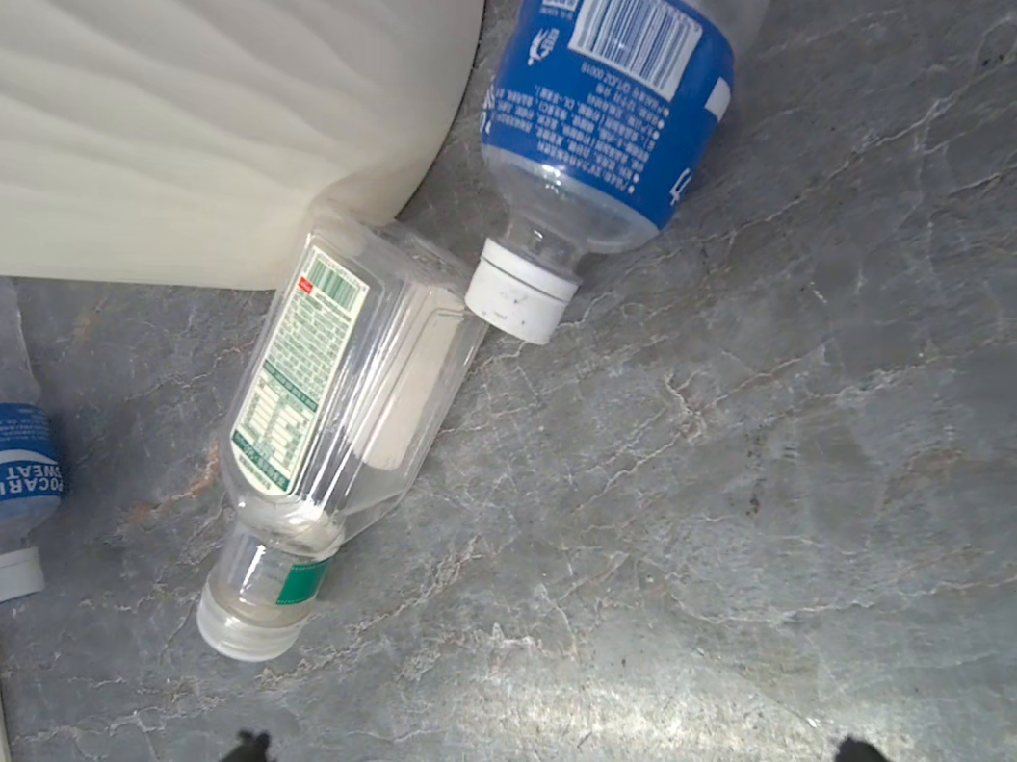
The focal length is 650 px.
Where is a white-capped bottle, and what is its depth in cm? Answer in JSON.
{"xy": [371, 337], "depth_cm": 19.8}
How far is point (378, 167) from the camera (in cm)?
22.7
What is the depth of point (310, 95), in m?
0.185
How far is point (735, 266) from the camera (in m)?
0.210
